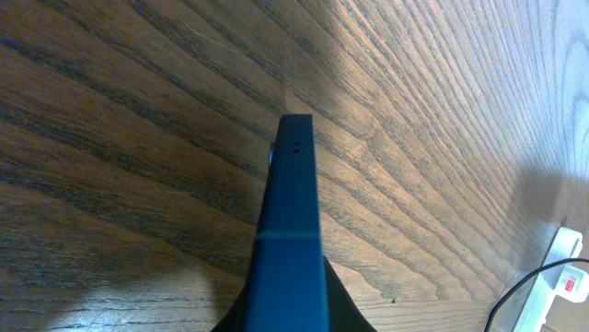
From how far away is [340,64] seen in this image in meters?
0.105

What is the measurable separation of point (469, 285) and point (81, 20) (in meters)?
0.327

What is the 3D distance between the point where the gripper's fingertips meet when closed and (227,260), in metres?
0.022

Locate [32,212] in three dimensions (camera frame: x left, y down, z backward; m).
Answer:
(0.056, 0.010, -0.063)

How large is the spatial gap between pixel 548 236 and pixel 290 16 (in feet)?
1.850

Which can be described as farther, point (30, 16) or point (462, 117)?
point (462, 117)

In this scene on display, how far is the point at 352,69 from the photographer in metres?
0.109

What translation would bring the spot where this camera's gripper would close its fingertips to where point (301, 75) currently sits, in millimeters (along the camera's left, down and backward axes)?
(-2, -63, -1)

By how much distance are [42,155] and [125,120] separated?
0.68 inches

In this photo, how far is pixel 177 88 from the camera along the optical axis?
7.4 centimetres

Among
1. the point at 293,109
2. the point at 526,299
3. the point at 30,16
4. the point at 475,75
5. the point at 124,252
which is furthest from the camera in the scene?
the point at 526,299

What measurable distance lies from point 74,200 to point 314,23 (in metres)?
0.081

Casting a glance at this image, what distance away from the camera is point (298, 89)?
9.7 centimetres

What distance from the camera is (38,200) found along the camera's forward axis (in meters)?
0.063

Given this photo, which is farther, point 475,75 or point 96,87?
point 475,75

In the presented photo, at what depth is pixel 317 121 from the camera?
0.344 ft

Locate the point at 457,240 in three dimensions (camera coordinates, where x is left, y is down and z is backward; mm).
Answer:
(-120, 55, -223)

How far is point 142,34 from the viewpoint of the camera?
66 millimetres

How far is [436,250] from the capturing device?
20.3cm

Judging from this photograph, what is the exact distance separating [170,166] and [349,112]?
0.220 feet

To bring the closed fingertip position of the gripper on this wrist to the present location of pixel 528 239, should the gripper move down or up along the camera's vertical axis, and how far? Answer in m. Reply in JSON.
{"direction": "down", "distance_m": 0.060}

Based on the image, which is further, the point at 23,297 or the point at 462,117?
the point at 462,117

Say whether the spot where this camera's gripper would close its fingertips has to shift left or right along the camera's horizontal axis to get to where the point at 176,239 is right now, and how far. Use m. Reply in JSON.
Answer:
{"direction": "left", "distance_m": 0.033}

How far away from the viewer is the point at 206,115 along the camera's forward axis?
0.080 meters

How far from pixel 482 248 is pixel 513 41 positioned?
0.175 meters

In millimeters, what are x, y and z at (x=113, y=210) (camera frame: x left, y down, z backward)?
(45, 11, -72)

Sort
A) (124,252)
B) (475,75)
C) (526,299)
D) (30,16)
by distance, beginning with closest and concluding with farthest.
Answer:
1. (30,16)
2. (124,252)
3. (475,75)
4. (526,299)
